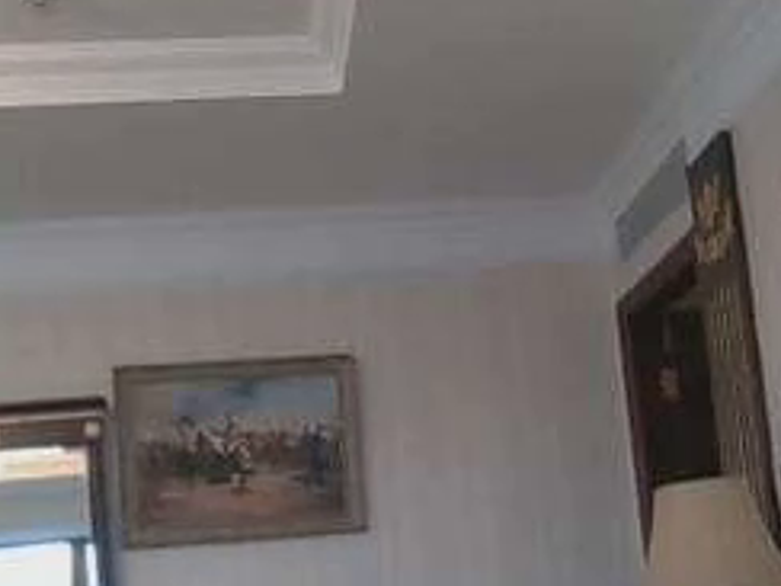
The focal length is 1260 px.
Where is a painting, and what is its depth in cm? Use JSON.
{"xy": [235, 449], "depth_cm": 415.8}
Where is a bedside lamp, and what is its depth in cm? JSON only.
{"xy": [712, 561], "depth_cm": 288.2}
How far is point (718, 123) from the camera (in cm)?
337.3
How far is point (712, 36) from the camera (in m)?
3.239
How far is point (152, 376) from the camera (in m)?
4.148
